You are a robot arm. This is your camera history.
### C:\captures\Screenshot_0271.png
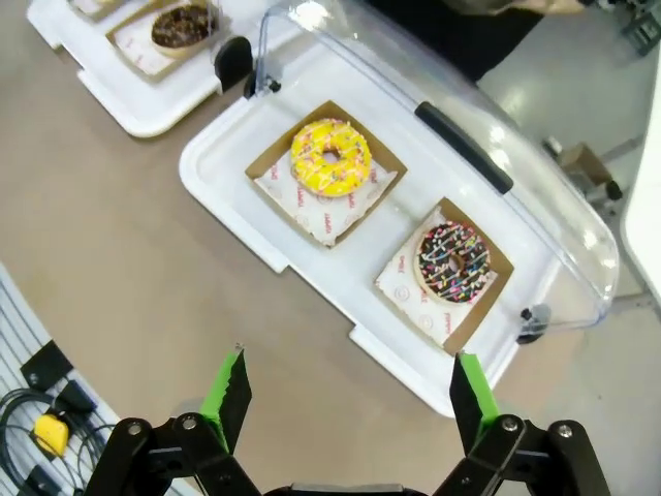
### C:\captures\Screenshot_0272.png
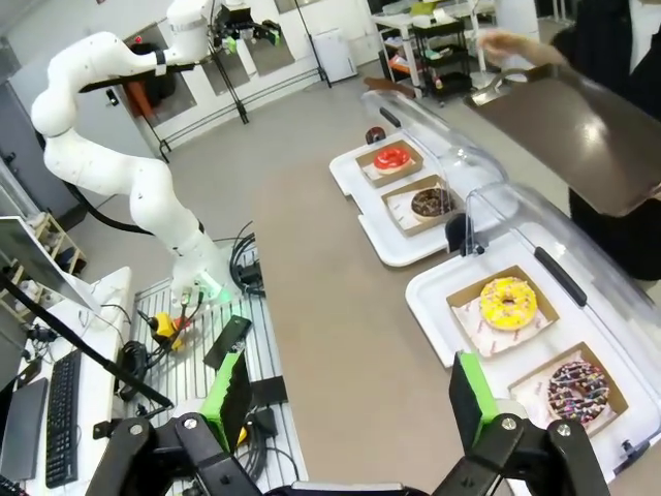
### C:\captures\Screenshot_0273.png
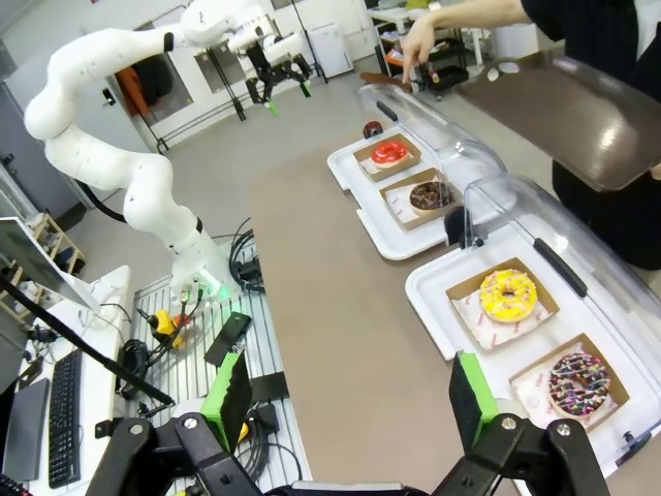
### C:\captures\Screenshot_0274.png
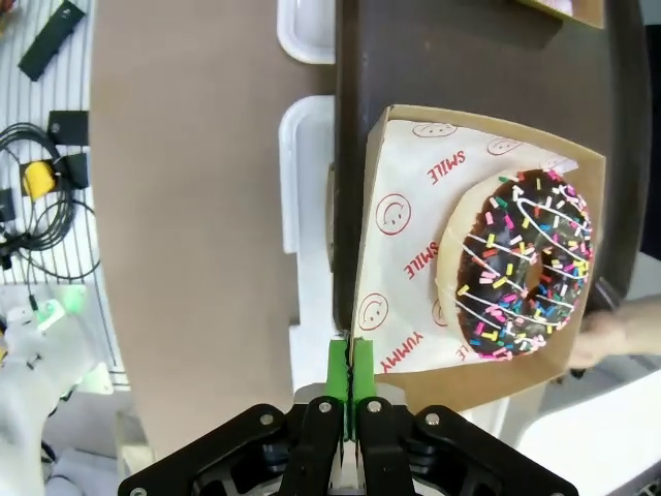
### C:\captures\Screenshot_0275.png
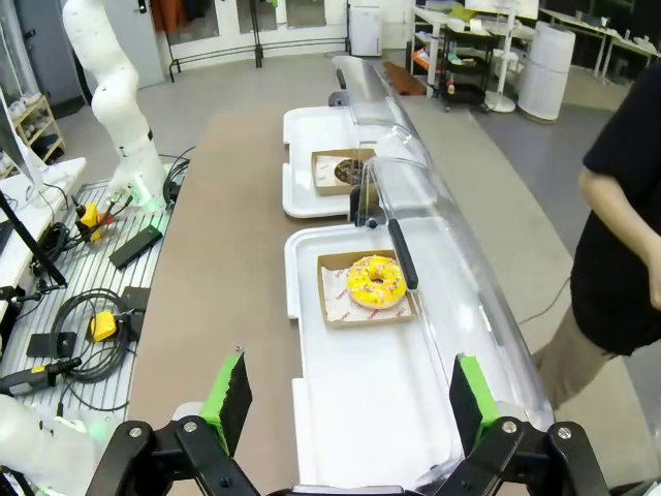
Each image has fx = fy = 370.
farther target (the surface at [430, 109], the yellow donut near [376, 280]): The surface at [430, 109]
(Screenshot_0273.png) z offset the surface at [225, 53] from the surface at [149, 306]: 2591 millimetres
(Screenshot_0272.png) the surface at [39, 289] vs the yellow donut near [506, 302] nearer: The yellow donut near [506, 302]
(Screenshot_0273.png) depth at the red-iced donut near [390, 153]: 897 millimetres
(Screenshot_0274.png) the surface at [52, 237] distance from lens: 535 millimetres
